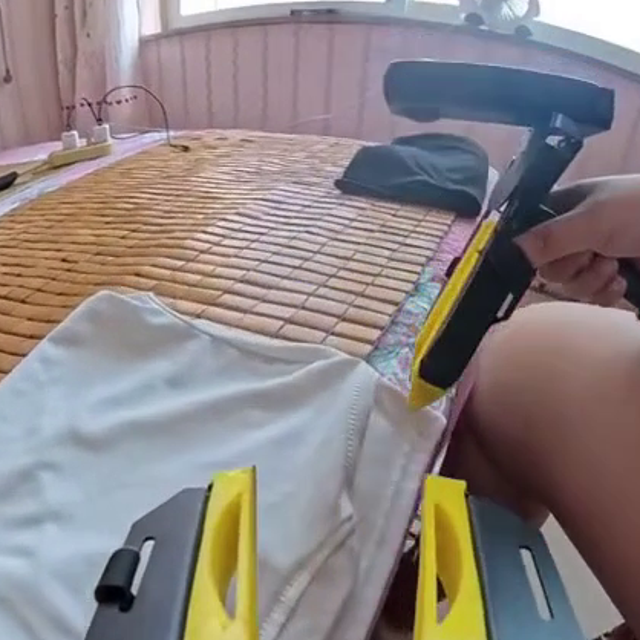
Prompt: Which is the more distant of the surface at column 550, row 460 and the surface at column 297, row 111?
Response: The surface at column 297, row 111

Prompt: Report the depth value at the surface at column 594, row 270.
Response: 8.2in

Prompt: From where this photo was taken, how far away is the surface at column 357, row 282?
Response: 18.3in

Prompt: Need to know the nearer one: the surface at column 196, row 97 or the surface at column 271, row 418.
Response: The surface at column 271, row 418

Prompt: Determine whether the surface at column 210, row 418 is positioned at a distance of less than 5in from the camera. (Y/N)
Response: N

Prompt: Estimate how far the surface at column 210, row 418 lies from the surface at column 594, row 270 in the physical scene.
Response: 10.1in

